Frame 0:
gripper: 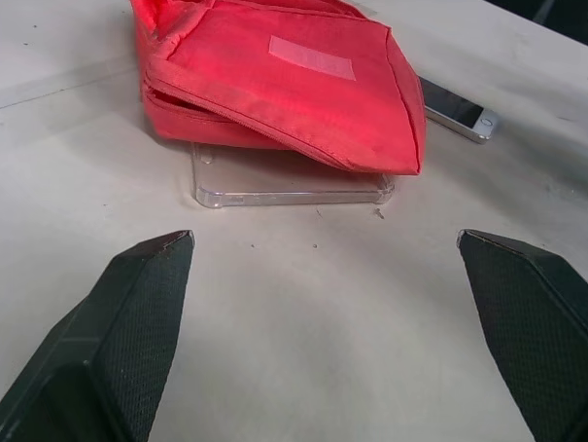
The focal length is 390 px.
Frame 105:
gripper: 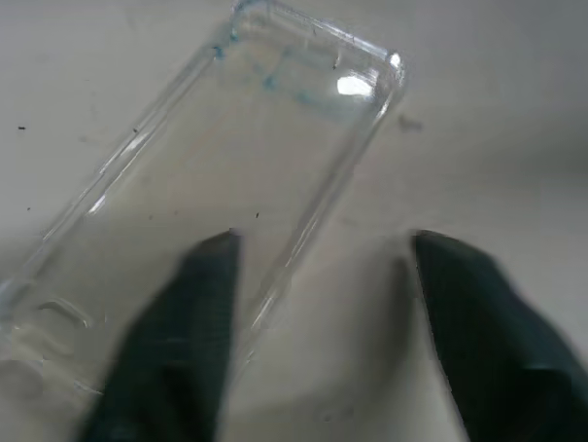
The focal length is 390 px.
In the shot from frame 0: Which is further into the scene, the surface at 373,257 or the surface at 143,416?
the surface at 373,257
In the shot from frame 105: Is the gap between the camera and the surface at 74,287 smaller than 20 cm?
yes
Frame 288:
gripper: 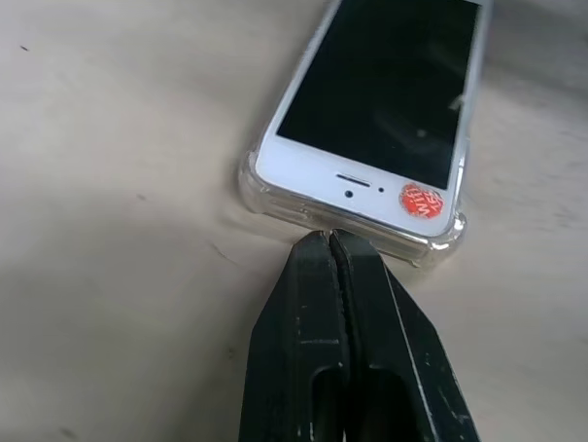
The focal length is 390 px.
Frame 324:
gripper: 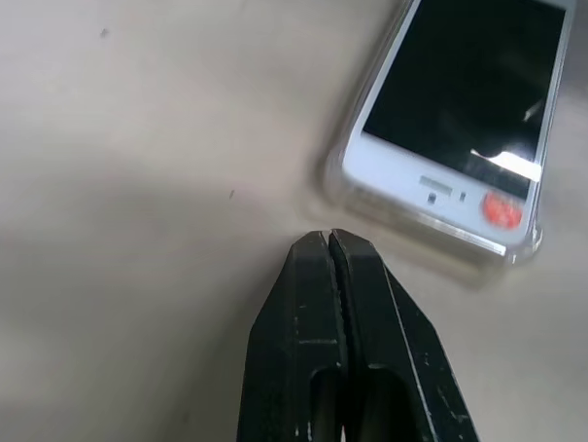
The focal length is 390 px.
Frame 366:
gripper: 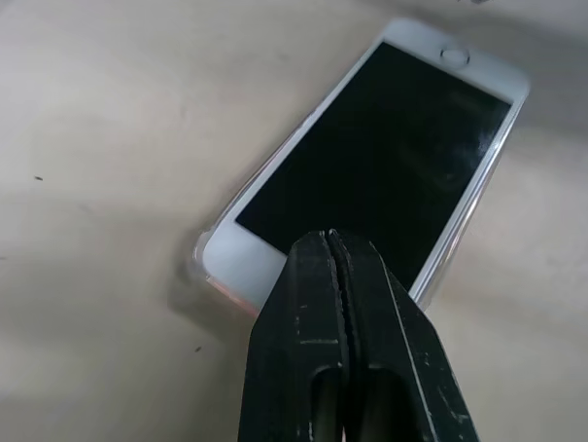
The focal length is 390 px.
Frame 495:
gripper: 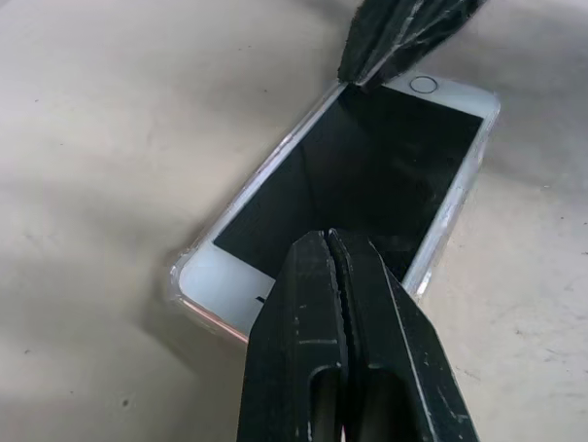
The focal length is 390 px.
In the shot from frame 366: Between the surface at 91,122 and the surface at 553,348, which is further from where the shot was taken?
the surface at 91,122
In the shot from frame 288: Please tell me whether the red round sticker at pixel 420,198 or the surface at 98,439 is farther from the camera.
the red round sticker at pixel 420,198
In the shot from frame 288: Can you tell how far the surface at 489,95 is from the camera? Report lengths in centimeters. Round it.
roughly 14 cm
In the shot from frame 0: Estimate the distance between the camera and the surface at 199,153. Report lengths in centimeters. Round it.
roughly 23 cm
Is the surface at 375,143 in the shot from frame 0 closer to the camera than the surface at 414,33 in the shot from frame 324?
no
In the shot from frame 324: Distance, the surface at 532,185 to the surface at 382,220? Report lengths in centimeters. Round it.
roughly 5 cm
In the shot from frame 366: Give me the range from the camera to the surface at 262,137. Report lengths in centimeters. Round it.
roughly 13 cm
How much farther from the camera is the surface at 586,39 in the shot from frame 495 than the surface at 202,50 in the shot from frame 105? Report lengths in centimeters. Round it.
6 cm
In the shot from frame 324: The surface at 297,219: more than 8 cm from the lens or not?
yes
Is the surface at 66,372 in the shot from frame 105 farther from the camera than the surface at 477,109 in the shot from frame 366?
no
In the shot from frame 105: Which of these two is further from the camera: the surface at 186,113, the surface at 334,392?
the surface at 186,113
